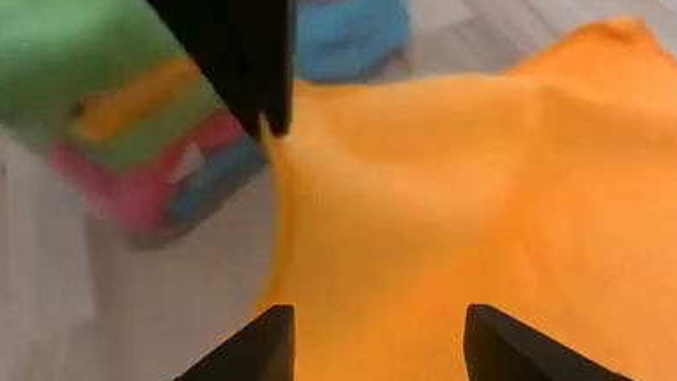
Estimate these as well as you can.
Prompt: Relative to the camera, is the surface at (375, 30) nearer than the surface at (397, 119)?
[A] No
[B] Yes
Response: A

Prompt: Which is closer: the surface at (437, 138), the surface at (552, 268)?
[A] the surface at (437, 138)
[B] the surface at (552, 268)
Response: B

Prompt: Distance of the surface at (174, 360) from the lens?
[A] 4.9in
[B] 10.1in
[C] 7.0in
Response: B

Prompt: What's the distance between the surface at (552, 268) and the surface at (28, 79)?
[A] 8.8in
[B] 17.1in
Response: A

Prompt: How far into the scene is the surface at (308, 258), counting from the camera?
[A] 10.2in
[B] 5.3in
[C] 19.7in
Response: A

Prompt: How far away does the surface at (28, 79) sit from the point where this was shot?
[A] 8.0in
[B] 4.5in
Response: A

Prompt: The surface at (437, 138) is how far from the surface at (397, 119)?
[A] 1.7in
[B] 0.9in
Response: B

